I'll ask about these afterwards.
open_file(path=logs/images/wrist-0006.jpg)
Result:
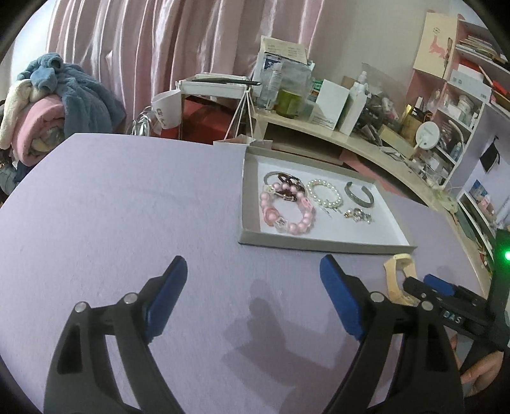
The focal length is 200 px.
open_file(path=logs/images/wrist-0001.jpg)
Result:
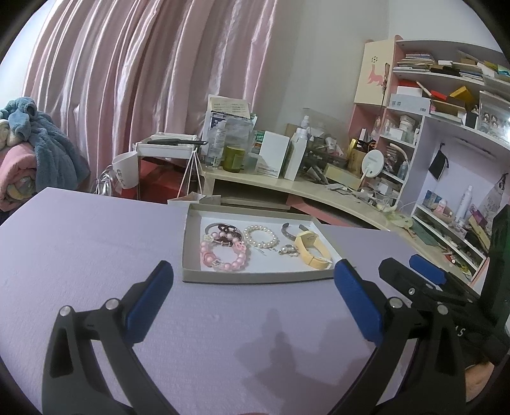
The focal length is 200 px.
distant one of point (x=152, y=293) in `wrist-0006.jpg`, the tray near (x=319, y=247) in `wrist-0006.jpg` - the tray near (x=319, y=247) in `wrist-0006.jpg`
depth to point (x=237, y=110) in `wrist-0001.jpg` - 31.7 in
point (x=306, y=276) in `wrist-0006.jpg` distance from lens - 8.0 in
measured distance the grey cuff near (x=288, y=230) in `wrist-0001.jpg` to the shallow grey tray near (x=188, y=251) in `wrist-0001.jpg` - 9.0 in
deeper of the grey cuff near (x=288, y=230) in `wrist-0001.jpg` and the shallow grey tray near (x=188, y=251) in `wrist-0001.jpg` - the grey cuff
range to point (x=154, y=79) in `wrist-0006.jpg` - 27.5 in
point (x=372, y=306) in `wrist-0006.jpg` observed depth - 2.5 in
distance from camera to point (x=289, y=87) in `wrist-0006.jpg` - 23.7 in
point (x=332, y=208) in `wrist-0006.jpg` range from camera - 11.9 in
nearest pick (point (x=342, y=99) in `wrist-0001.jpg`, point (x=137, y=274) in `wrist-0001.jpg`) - point (x=137, y=274) in `wrist-0001.jpg`
